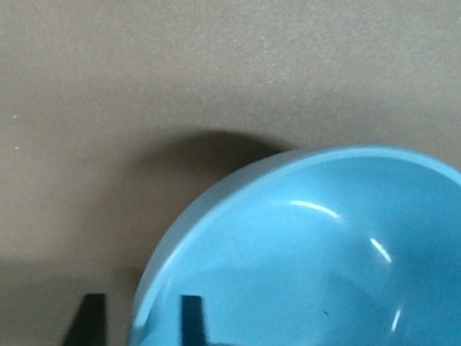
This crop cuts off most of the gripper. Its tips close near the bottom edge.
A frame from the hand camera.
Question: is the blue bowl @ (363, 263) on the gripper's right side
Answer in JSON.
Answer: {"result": true}

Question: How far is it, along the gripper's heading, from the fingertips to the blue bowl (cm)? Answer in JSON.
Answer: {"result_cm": 2.0}

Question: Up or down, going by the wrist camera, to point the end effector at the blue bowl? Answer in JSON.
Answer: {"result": "up"}

